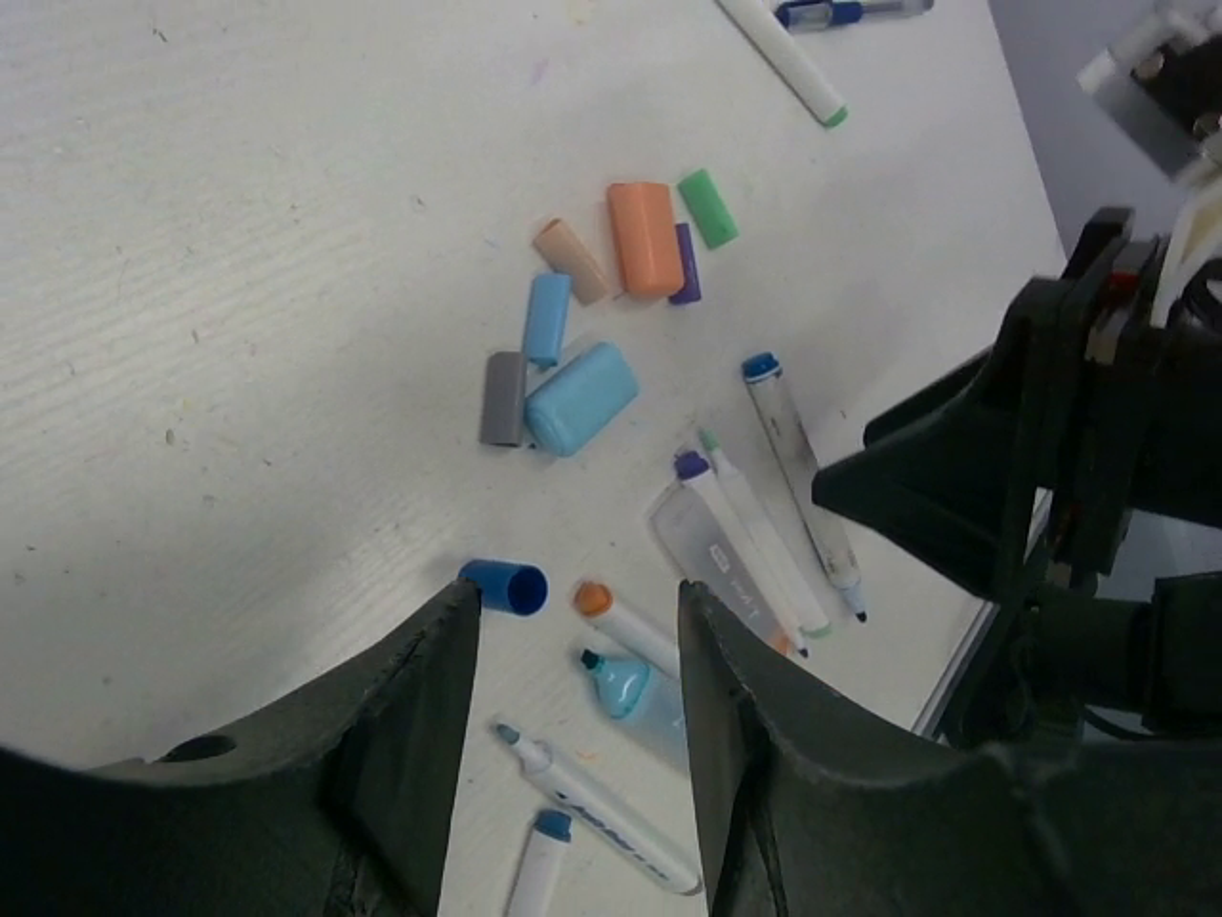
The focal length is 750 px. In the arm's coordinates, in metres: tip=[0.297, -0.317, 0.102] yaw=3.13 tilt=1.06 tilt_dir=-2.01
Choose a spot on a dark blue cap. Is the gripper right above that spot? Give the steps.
Dark blue cap: at (757, 367)
Where the gripper would land: (404, 564)
Error right in the picture: about 0.151 m
Error up in the picture: about 0.079 m
Picture right, in the arm's axes = (cos(yaw), sin(yaw)) = (cos(3.13), sin(3.13)) = (-1.000, 0.012)
Picture up, in the arm's axes = (-sin(yaw), cos(yaw)) = (-0.012, -1.000)
Move = error right * picture right + error up * picture up = 0.151 * (-1.000, 0.012) + 0.079 * (-0.012, -1.000) = (-0.152, -0.077) m
New position = tip + move = (0.297, -0.317) + (-0.152, -0.077) = (0.145, -0.394) m
Distance to move = sqrt((-0.152)^2 + (-0.077)^2) = 0.170 m
Lined up (within 0.02 m)? 0.170 >= 0.02, so no
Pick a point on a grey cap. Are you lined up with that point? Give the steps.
Grey cap: at (506, 363)
Where the gripper would land: (404, 564)
Error right in the picture: about 0.030 m
Error up in the picture: about 0.063 m
Picture right, in the arm's axes = (cos(yaw), sin(yaw)) = (cos(3.13), sin(3.13)) = (-1.000, 0.012)
Picture up, in the arm's axes = (-sin(yaw), cos(yaw)) = (-0.012, -1.000)
Move = error right * picture right + error up * picture up = 0.030 * (-1.000, 0.012) + 0.063 * (-0.012, -1.000) = (-0.031, -0.063) m
New position = tip + move = (0.297, -0.317) + (-0.031, -0.063) = (0.266, -0.380) m
Distance to move = sqrt((-0.031)^2 + (-0.063)^2) = 0.070 m
Lined up (within 0.02 m)? 0.070 >= 0.02, so no
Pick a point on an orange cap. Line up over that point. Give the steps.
Orange cap: at (592, 600)
Where the gripper would land: (404, 564)
Error right in the picture: about 0.065 m
Error up in the picture: about -0.014 m
Picture right, in the arm's axes = (cos(yaw), sin(yaw)) = (cos(3.13), sin(3.13)) = (-1.000, 0.012)
Picture up, in the arm's axes = (-sin(yaw), cos(yaw)) = (-0.012, -1.000)
Move = error right * picture right + error up * picture up = 0.065 * (-1.000, 0.012) + (-0.014) * (-0.012, -1.000) = (-0.065, 0.015) m
New position = tip + move = (0.297, -0.317) + (-0.065, 0.015) = (0.232, -0.302) m
Distance to move = sqrt((-0.065)^2 + 0.015^2) = 0.067 m
Lined up before moving (within 0.02 m)? 0.067 >= 0.02, so no
